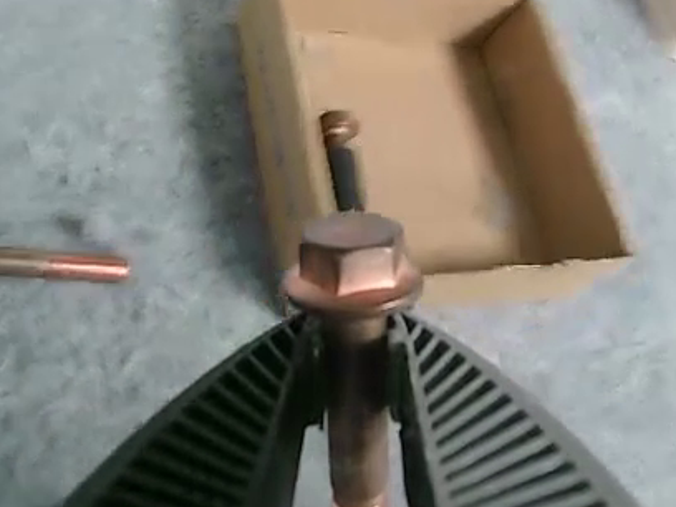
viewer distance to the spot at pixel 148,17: 13.4in
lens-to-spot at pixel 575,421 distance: 13.3in
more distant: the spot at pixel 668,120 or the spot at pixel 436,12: the spot at pixel 668,120
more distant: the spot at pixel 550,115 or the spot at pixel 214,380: the spot at pixel 550,115
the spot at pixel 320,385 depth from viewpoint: 4.8in
